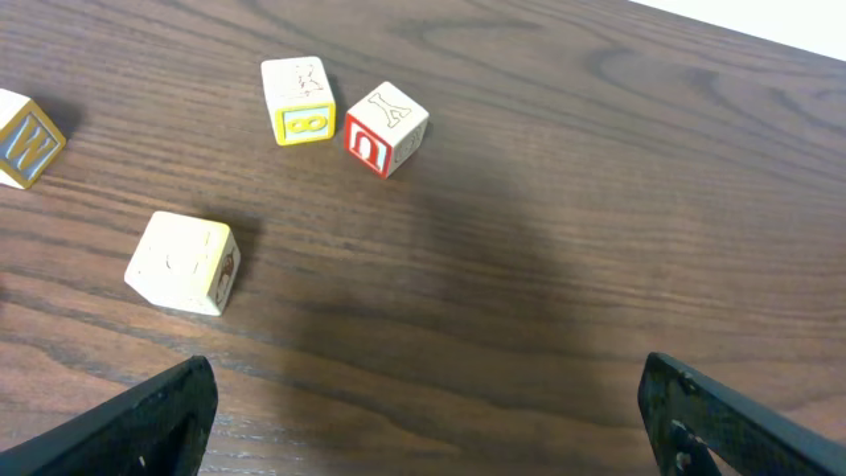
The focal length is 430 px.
Ignore everything else; how wide is the yellow-edged cube at [298, 98]?
[1] 3.1 centimetres
[2] 0.8 centimetres
[3] 1.5 centimetres
[1] 3.1 centimetres
the pale cube at [184, 262] vs the red-edged cube at [385, 128], which is further away
[1] the pale cube
[2] the red-edged cube
[2] the red-edged cube
Distance of the yellow-edged cube at [298, 98] from the lens?
[1] 20.3 centimetres
[2] 88.0 centimetres
[3] 9.8 centimetres
[4] 42.3 centimetres
[1] 20.3 centimetres
